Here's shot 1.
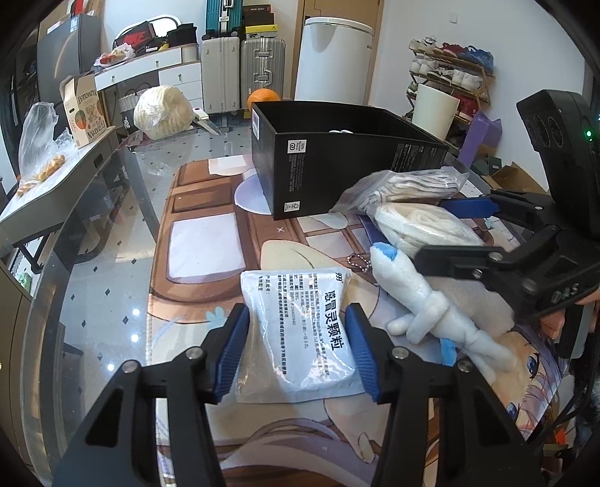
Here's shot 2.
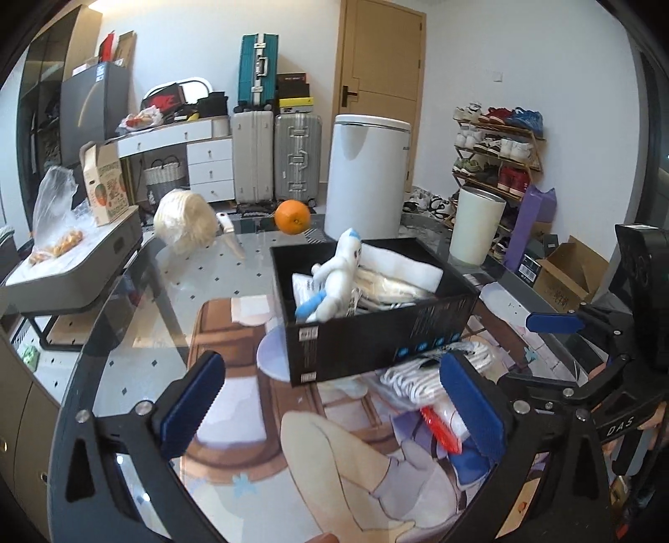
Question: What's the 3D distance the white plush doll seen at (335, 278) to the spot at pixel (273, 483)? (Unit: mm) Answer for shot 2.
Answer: 162

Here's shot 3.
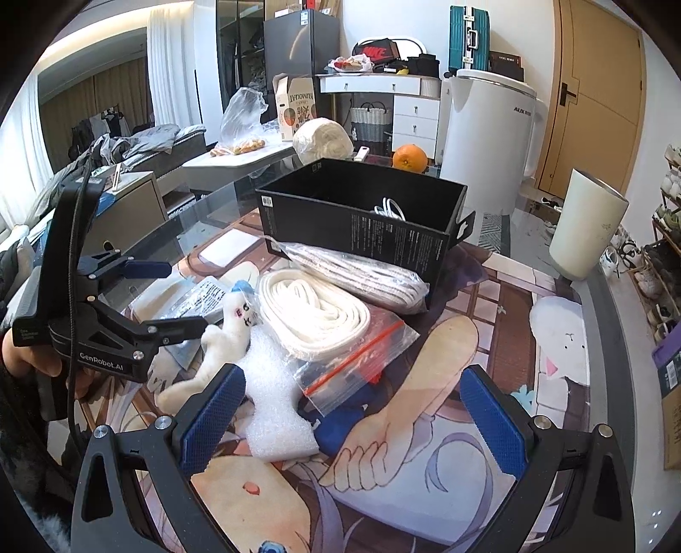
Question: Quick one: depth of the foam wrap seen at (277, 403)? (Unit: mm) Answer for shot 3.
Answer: 133

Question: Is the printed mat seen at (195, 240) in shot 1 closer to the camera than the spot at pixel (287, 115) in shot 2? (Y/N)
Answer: Y

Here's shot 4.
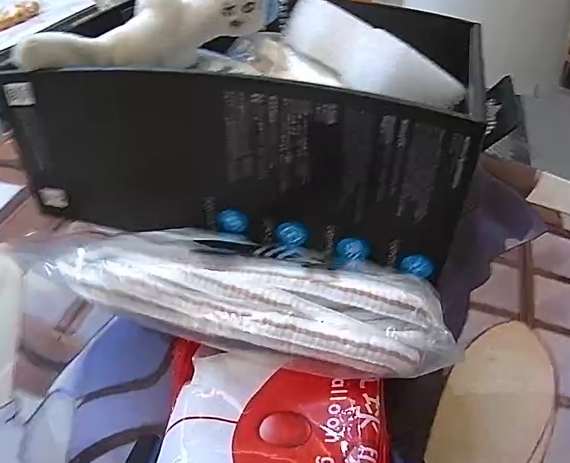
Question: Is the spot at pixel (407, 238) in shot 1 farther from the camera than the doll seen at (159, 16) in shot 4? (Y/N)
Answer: N

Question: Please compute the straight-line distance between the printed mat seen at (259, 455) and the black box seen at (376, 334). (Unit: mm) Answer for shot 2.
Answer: 128

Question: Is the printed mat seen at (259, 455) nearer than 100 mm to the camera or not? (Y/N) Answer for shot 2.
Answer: N

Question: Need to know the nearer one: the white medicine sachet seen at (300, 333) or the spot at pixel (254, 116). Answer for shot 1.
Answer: white medicine sachet seen at (300, 333)

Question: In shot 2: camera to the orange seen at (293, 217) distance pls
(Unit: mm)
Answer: 429

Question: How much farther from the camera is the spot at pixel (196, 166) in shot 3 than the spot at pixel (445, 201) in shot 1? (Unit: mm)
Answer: 803

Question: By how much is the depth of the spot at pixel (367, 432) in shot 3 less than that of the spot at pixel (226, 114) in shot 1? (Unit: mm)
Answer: 1441

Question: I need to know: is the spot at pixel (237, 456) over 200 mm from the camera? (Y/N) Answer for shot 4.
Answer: N

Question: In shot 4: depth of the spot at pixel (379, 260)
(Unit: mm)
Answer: 155

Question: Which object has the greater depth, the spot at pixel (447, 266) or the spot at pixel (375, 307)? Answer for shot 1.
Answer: spot at pixel (375, 307)

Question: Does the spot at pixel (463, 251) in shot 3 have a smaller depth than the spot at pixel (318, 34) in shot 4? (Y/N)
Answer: N

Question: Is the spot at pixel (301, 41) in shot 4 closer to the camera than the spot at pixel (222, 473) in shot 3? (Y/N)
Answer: N

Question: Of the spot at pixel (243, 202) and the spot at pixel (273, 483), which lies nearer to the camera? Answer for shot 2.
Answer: spot at pixel (273, 483)

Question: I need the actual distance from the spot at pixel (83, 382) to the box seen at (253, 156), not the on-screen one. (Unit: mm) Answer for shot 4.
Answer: 89

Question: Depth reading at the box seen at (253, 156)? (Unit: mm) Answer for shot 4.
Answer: 145

